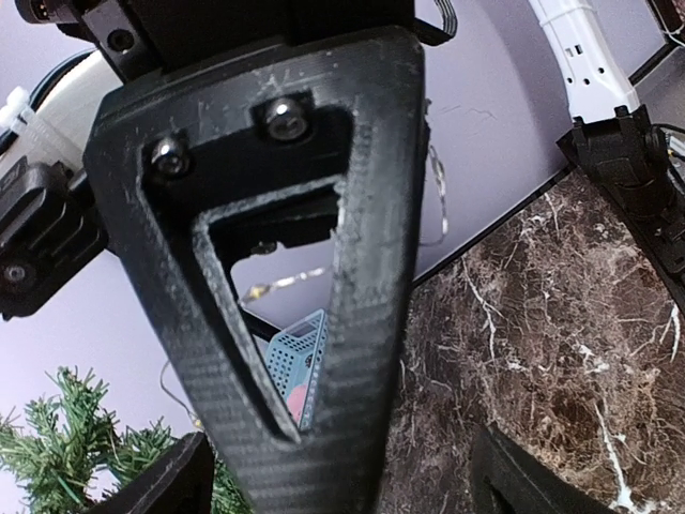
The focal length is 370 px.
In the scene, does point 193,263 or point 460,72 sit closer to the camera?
point 193,263

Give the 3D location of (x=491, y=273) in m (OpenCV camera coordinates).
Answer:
(0.227, 0.021, 0.495)

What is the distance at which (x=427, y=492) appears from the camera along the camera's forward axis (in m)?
0.377

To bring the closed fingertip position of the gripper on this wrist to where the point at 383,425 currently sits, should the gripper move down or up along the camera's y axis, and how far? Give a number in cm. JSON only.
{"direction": "up", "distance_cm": 3.2}

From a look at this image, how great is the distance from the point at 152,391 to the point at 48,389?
204 mm

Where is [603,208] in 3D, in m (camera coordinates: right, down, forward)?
(0.339, -0.063, 0.373)

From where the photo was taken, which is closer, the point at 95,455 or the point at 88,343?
the point at 95,455

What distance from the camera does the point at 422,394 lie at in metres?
0.483

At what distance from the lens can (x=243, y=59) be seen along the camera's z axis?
0.056m

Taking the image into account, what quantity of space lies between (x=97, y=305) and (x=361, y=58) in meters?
0.758

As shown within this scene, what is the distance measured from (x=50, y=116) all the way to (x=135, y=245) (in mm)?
65

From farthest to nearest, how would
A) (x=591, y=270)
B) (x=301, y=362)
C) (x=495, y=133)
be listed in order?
1. (x=301, y=362)
2. (x=495, y=133)
3. (x=591, y=270)

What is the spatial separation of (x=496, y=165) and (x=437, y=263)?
0.225 metres

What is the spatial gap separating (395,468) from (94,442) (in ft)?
1.311

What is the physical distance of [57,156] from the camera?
0.083 meters

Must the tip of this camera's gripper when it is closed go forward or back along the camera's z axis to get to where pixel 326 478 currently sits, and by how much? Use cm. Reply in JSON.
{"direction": "back", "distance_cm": 4.9}

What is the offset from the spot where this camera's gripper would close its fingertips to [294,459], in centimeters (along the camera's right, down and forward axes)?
(-0.8, -2.7, -4.7)

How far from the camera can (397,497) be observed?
0.405m

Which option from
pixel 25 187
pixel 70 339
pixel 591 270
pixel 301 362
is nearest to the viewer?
pixel 25 187

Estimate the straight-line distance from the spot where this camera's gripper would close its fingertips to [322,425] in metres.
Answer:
0.057

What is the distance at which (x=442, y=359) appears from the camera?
1.605 feet

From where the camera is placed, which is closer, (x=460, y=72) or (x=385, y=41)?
(x=385, y=41)

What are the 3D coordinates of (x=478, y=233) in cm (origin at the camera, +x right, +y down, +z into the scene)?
(26.5, -4.5, 63.6)

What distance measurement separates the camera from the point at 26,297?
0.291 ft

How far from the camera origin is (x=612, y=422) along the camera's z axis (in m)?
0.250

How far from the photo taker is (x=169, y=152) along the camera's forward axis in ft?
0.176

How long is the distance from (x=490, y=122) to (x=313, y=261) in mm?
411
